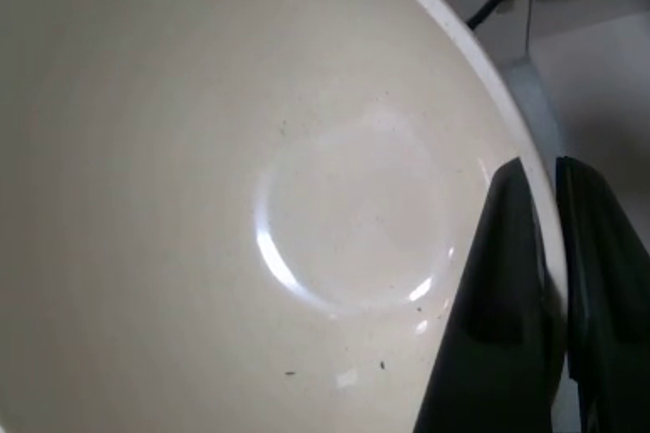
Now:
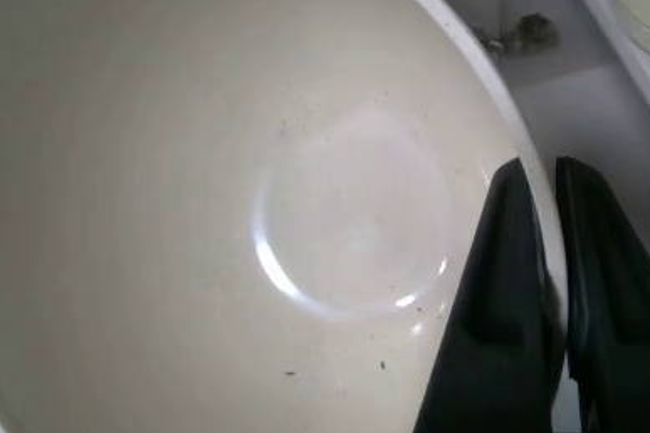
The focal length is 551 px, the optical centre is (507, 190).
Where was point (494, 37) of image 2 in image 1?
out of view
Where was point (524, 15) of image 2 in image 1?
out of view
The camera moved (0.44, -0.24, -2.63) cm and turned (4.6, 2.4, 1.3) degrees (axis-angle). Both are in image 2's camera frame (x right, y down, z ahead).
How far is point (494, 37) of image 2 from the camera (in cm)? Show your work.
Match in image 1: out of view, so can't triangulate
Depth ≈ 58.9 cm
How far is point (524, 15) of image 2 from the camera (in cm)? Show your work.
Match in image 1: out of view, so can't triangulate
Depth ≈ 57.4 cm
